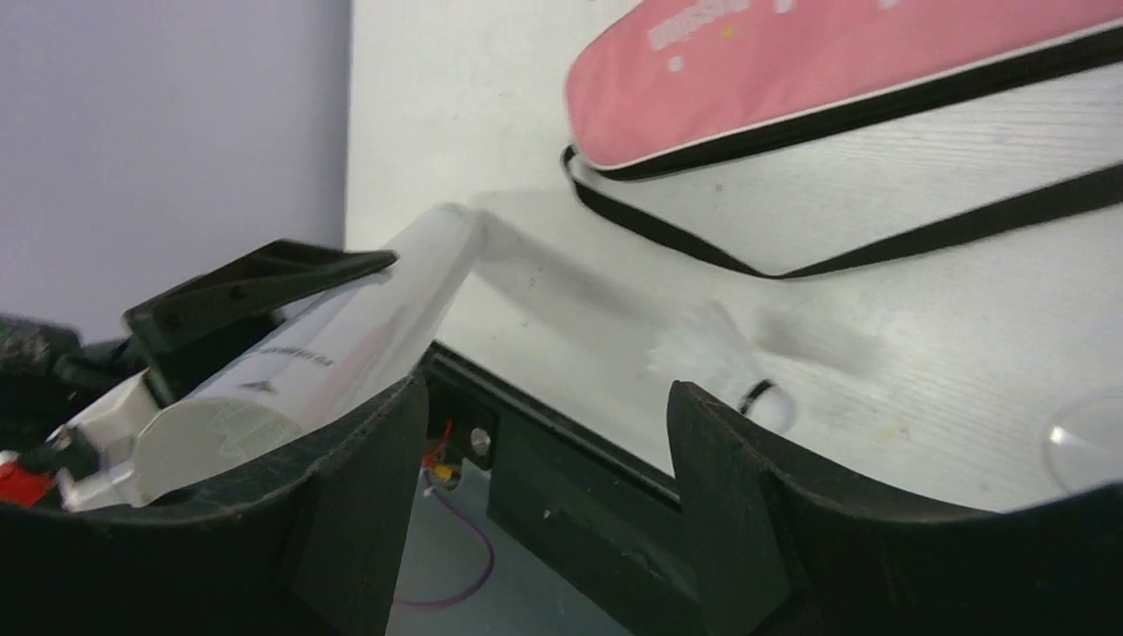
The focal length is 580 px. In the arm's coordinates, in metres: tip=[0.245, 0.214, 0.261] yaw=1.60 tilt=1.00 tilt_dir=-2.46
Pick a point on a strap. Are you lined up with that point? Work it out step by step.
Strap: pixel (1086, 192)
Spot straight below the gripper: (857, 303)
Error right in the image: about 0.096 m
Error up in the image: about 0.059 m
Image right, in the arm's axes = (cos(yaw), sin(yaw)) = (cos(1.60), sin(1.60)) = (-0.029, 1.000)
Image up, in the arm's axes = (-sin(yaw), cos(yaw)) = (-1.000, -0.029)
Move = error right * image right + error up * image up = 0.096 * (-0.029, 1.000) + 0.059 * (-1.000, -0.029) = (-0.062, 0.094) m
Target = tip + move = (0.245, 0.214) + (-0.062, 0.094) = (0.183, 0.308) m
Length of the move = sqrt((-0.062)^2 + 0.094^2) = 0.113 m
Lined up (within 0.02 m)? 0.113 >= 0.02, so no
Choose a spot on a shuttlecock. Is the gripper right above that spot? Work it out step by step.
Shuttlecock: pixel (703, 354)
Spot straight below the gripper: (857, 303)
Error right in the image: about -0.100 m
Error up in the image: about -0.045 m
Image right, in the arm's axes = (cos(yaw), sin(yaw)) = (cos(1.60), sin(1.60)) = (-0.029, 1.000)
Image up, in the arm's axes = (-sin(yaw), cos(yaw)) = (-1.000, -0.029)
Move = error right * image right + error up * image up = -0.100 * (-0.029, 1.000) + (-0.045) * (-1.000, -0.029) = (0.048, -0.099) m
Target = tip + move = (0.245, 0.214) + (0.048, -0.099) = (0.293, 0.115) m
Length of the move = sqrt(0.048^2 + (-0.099)^2) = 0.110 m
Lined up (within 0.02 m)? 0.110 >= 0.02, so no
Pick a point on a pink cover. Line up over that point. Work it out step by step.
Pink cover: pixel (703, 69)
Spot straight below the gripper: (857, 303)
Error right in the image: about -0.099 m
Error up in the image: about 0.147 m
Image right, in the arm's axes = (cos(yaw), sin(yaw)) = (cos(1.60), sin(1.60)) = (-0.029, 1.000)
Image up, in the arm's axes = (-sin(yaw), cos(yaw)) = (-1.000, -0.029)
Move = error right * image right + error up * image up = -0.099 * (-0.029, 1.000) + 0.147 * (-1.000, -0.029) = (-0.144, -0.103) m
Target = tip + move = (0.245, 0.214) + (-0.144, -0.103) = (0.101, 0.111) m
Length of the move = sqrt((-0.144)^2 + (-0.103)^2) = 0.177 m
Lined up already (within 0.02 m)? 0.177 >= 0.02, so no
